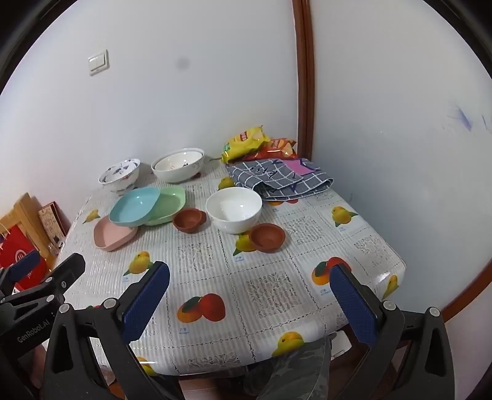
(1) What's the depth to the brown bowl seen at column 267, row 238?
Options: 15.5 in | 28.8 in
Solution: 15.5 in
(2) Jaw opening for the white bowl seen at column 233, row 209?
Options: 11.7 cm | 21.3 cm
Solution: 11.7 cm
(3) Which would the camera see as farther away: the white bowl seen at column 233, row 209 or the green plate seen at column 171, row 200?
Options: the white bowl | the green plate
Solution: the green plate
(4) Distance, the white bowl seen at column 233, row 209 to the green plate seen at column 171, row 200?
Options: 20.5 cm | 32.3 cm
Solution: 20.5 cm
